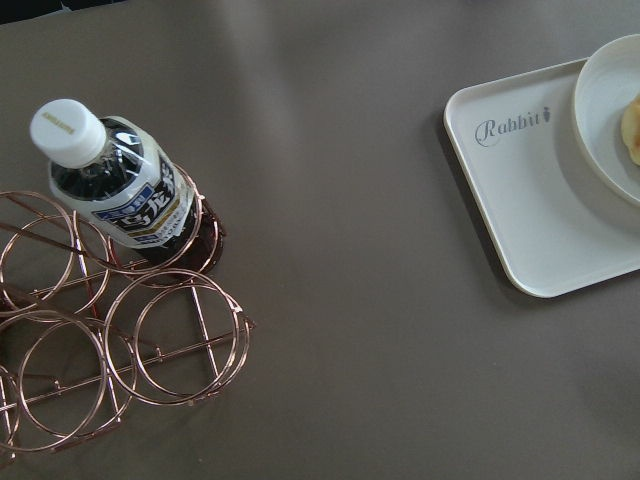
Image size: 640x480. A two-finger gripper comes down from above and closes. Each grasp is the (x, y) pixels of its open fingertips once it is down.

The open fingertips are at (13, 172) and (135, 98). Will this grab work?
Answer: Yes

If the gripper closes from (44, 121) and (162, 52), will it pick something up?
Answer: No

